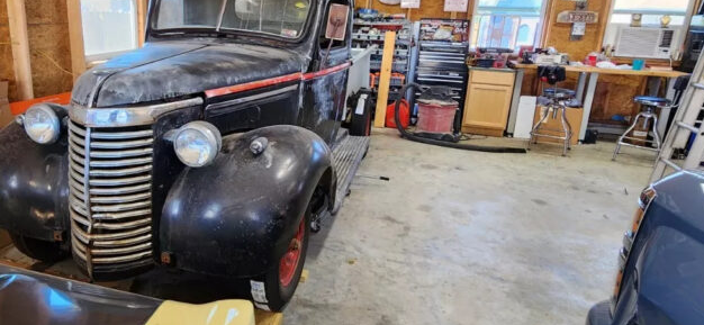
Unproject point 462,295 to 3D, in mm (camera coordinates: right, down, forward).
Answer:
(571, 720, 2630)

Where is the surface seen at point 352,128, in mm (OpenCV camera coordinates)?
(-35, -351, 4534)

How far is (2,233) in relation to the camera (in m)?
2.33

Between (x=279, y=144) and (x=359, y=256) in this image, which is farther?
(x=359, y=256)

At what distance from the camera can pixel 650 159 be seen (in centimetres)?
603

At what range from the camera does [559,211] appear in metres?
4.02

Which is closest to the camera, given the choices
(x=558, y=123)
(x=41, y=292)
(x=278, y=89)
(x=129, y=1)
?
(x=41, y=292)

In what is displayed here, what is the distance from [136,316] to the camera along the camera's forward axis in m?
0.75

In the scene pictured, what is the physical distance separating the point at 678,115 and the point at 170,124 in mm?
3463

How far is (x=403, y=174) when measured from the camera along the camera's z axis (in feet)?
15.0

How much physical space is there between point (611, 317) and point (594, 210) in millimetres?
3089

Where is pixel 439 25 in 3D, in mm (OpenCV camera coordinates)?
(1260, -2122, 7005)

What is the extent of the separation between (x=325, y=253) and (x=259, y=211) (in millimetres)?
1358

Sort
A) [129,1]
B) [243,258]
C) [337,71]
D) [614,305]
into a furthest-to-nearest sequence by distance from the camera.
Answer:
[129,1] → [337,71] → [243,258] → [614,305]

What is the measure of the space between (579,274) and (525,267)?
0.96 ft

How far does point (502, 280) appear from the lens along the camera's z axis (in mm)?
2837

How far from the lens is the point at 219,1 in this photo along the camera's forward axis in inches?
104

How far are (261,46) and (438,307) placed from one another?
1.76 meters

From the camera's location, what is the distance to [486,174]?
4.83 m

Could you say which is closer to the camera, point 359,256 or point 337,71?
point 359,256

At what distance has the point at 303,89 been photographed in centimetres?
270

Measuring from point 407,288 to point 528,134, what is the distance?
4421 millimetres

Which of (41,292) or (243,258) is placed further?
(243,258)
